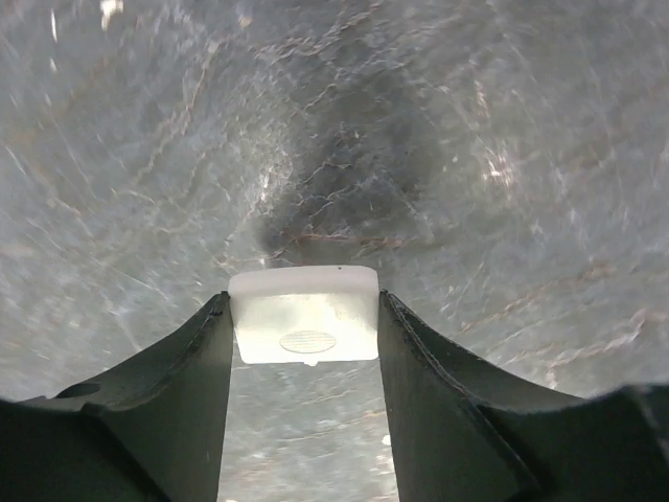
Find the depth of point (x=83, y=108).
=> Point (x=83, y=108) appears at a camera distance of 16.1 cm.
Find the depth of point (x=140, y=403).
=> Point (x=140, y=403) appears at a camera distance of 6.2 cm.
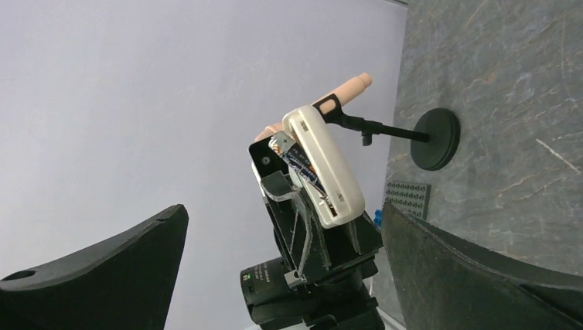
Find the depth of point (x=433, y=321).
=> Point (x=433, y=321) appears at a camera distance of 9.8 cm.
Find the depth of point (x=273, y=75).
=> Point (x=273, y=75) appears at a camera distance of 74.3 cm.
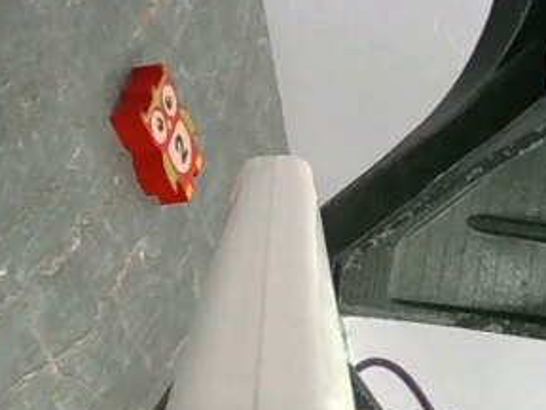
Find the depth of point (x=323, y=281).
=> Point (x=323, y=281) appears at a camera distance of 10.7 cm.
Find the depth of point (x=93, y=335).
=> Point (x=93, y=335) appears at a camera distance of 39.5 cm.
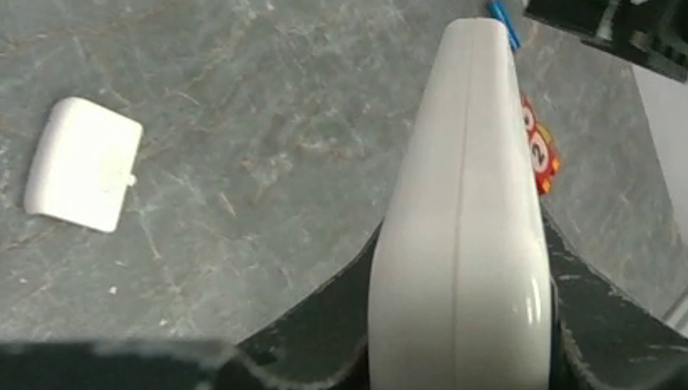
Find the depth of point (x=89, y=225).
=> Point (x=89, y=225) appears at a camera distance of 31.3 cm.
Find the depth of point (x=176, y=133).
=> Point (x=176, y=133) appears at a camera distance of 34.7 cm.
